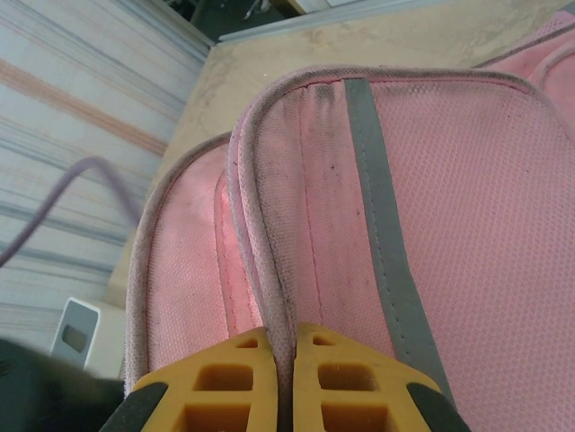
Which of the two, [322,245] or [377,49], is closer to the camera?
[322,245]

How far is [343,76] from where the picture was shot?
0.134 m

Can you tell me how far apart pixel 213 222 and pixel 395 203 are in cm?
6.9

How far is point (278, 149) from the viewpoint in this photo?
107 millimetres

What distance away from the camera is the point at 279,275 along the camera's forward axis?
0.278 ft

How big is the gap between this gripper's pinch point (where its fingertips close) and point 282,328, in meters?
0.017

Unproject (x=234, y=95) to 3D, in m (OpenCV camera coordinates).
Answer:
(-0.097, -0.207, 0.612)

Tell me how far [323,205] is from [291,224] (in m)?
0.029

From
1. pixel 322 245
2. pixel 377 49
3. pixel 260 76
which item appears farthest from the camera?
pixel 260 76

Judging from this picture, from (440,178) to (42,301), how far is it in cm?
80.3

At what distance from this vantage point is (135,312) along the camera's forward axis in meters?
0.099

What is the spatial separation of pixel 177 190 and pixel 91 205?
0.677 meters

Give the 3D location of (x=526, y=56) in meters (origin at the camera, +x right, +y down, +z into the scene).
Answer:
(0.188, -0.125, 0.275)

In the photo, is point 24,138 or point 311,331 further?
point 24,138

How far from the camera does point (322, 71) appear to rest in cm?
12.8

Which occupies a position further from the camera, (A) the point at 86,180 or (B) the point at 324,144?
(A) the point at 86,180

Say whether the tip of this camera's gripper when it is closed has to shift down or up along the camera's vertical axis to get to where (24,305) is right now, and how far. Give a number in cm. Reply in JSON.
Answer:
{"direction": "down", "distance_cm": 14.0}

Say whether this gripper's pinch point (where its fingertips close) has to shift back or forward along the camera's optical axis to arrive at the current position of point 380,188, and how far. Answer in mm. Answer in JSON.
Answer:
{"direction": "forward", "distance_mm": 41}

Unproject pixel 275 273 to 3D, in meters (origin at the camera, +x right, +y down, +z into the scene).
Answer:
(-0.003, 0.014, 0.084)

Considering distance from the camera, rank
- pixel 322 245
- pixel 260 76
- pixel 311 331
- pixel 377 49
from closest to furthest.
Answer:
pixel 311 331 < pixel 322 245 < pixel 377 49 < pixel 260 76

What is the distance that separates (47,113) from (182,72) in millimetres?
269

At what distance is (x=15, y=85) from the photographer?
57.4 centimetres

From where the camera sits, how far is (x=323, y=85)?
0.425 ft

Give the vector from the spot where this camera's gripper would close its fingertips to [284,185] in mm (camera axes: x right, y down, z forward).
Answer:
(-2, -44, 9)

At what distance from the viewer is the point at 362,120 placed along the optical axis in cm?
13.6

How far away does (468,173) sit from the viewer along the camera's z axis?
0.473 ft

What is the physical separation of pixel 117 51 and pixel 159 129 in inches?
6.30
